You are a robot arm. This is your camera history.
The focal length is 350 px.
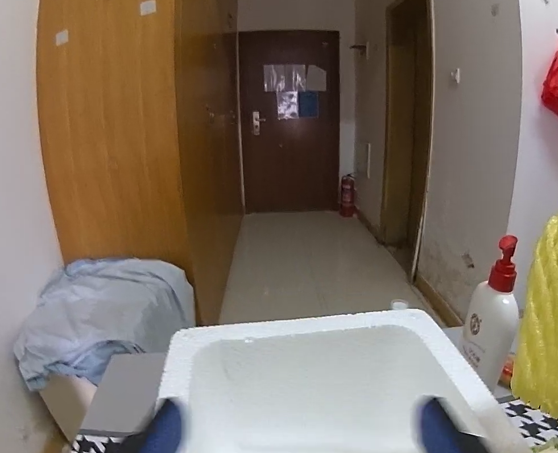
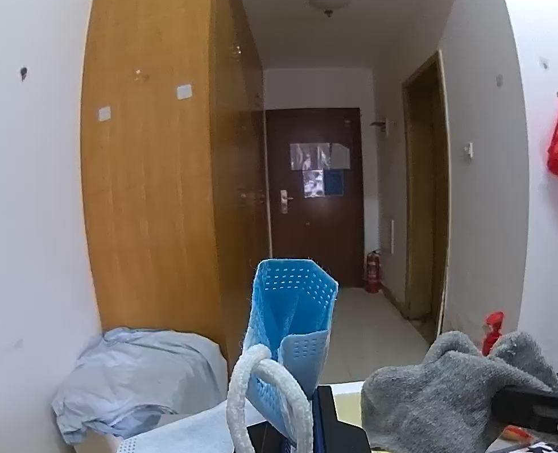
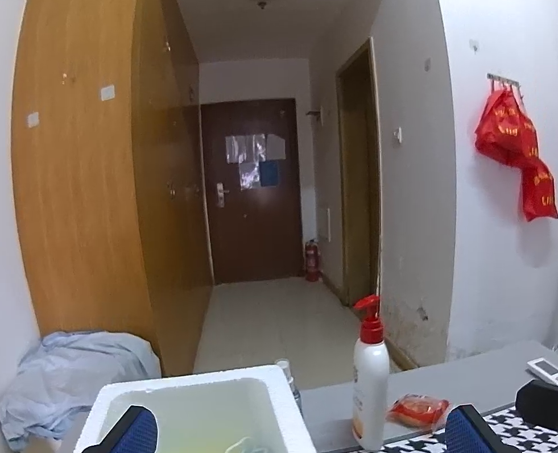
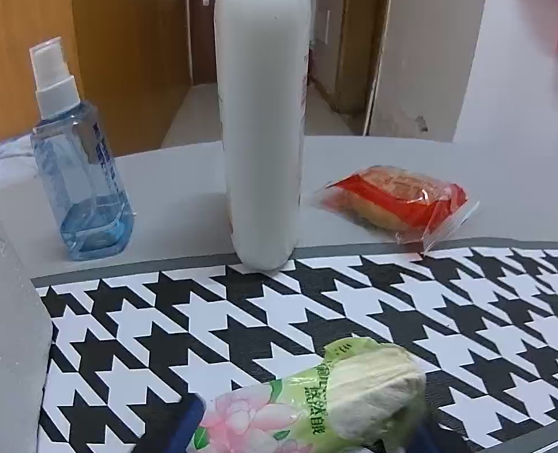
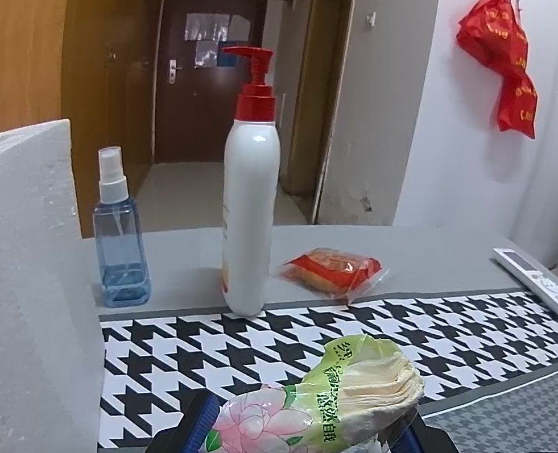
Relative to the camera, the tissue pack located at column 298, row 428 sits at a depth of 82 mm.
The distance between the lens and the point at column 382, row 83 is 1440 mm.
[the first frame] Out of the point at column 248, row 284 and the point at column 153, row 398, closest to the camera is the point at column 153, row 398.
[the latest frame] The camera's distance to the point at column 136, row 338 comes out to 235 mm.
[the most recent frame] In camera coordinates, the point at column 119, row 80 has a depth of 1832 mm.
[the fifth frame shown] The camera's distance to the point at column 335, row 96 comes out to 1949 mm.
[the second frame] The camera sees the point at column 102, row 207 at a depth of 1350 mm.
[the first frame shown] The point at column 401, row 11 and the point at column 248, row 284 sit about 2346 mm from each other.
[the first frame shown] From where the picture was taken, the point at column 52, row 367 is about 839 mm away.
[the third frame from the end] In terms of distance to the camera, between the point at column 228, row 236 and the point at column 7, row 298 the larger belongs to the point at column 228, row 236.
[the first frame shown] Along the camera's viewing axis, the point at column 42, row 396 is 905 mm out.
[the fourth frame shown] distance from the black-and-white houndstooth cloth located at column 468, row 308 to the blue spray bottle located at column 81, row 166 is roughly 212 mm
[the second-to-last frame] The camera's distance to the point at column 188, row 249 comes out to 189 mm.
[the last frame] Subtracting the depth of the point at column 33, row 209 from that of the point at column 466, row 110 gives 1093 mm.
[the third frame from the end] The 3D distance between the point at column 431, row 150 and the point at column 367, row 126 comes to 1310 mm.
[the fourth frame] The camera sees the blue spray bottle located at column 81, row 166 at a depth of 163 mm.
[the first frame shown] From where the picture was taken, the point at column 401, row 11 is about 2210 mm away.
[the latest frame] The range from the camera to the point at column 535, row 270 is 378 mm.
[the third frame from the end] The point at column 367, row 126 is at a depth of 2715 mm.
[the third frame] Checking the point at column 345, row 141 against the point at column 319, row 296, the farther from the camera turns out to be the point at column 319, row 296.
